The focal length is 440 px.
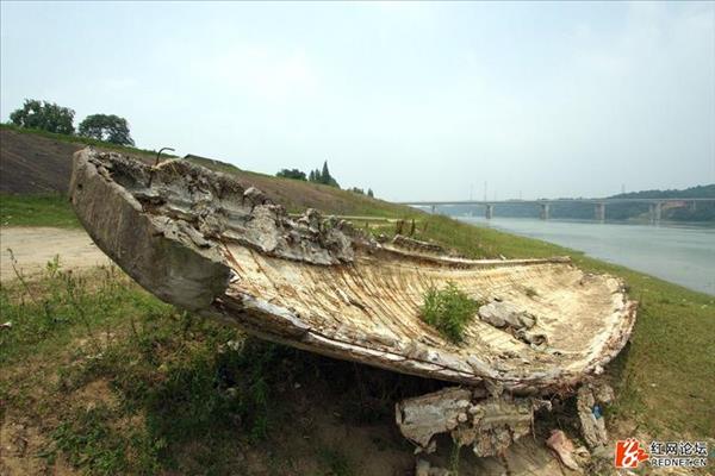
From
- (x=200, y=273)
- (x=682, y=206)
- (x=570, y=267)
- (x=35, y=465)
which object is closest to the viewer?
(x=200, y=273)

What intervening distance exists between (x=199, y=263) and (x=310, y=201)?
23.4m

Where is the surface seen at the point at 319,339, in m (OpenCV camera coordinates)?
(-0.22, 0.61, 2.64)

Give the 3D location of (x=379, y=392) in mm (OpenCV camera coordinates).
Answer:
(183, 1281, 3670)

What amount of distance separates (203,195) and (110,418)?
175 cm

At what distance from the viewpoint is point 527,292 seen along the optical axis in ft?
25.5

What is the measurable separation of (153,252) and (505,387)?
8.62ft

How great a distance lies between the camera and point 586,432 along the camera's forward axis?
3797 mm

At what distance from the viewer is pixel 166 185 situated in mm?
3336

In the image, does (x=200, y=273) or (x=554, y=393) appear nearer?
(x=200, y=273)

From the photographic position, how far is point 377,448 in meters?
3.26

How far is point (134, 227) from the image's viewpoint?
7.30ft

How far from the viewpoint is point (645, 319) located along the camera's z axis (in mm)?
7754

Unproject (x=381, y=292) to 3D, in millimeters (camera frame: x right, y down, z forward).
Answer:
(263, 584, 4758)

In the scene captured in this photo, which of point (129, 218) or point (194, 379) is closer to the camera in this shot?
point (129, 218)

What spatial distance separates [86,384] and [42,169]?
50.2ft

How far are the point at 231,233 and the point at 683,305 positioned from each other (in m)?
9.80

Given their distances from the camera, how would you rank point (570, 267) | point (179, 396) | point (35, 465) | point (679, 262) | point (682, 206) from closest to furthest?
point (35, 465), point (179, 396), point (570, 267), point (679, 262), point (682, 206)

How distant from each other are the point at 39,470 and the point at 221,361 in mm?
1389

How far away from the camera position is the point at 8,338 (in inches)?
158

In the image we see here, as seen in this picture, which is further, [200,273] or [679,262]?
[679,262]

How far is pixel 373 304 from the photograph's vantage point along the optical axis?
4273 millimetres

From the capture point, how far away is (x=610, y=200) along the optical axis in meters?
48.2
